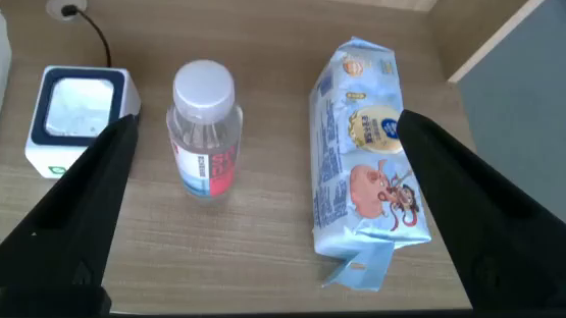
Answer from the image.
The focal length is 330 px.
1. Could you estimate the x, y, z coordinates of the package relative to the camera? I'd like them in m, and the axes are x right, y up, z forward.
(0.110, -0.061, 0.284)
